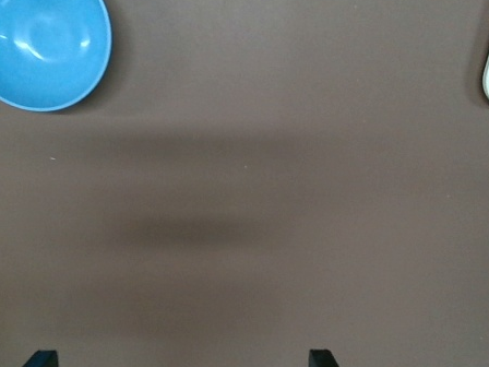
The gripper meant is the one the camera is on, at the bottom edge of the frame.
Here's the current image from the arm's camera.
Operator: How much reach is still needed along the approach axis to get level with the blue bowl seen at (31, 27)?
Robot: Approximately 250 millimeters
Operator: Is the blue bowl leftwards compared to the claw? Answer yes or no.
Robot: Yes
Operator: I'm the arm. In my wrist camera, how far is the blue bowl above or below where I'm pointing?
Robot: 201 millimeters up
